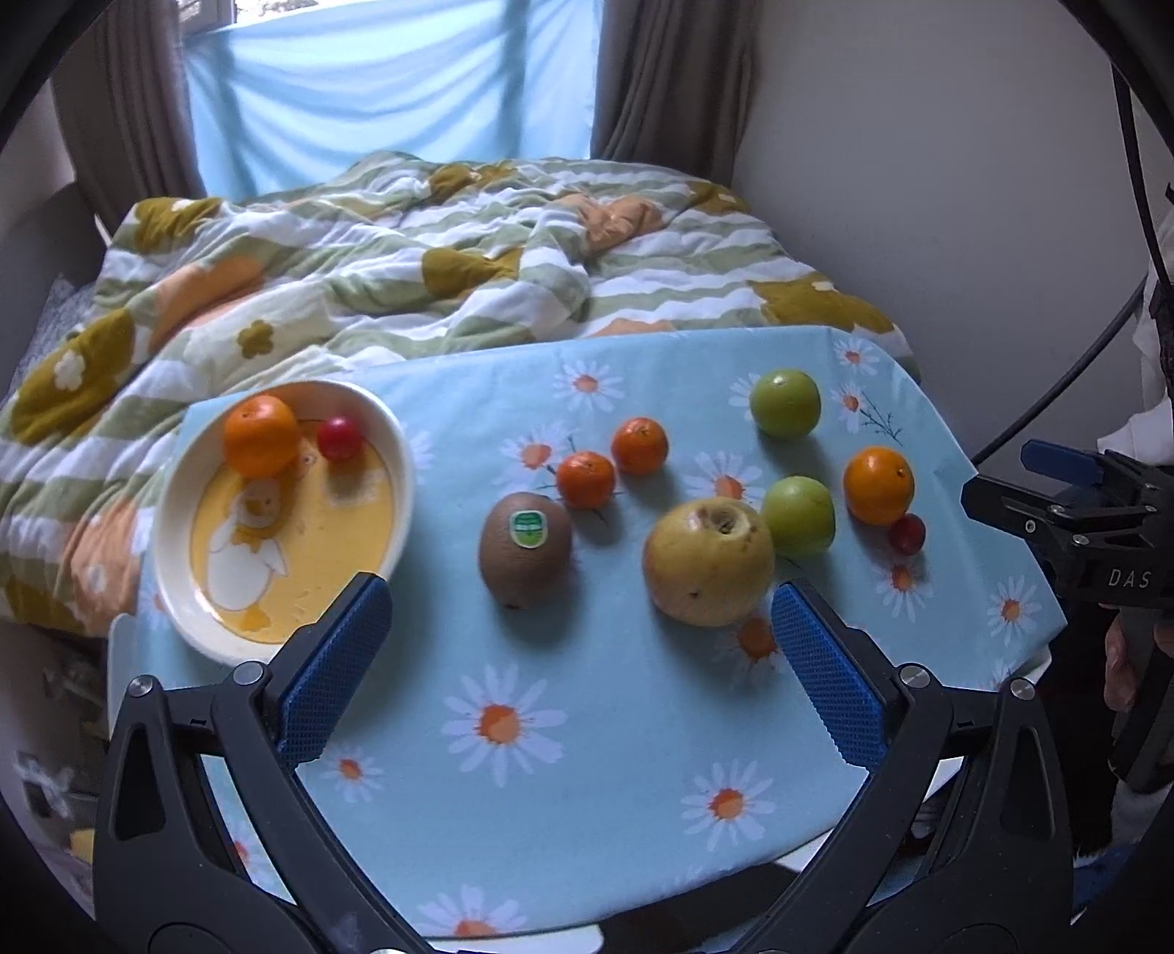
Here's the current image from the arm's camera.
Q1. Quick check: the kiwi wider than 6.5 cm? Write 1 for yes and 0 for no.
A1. 0

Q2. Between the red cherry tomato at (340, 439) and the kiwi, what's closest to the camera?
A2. the kiwi

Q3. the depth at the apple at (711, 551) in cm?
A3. ~20.6 cm

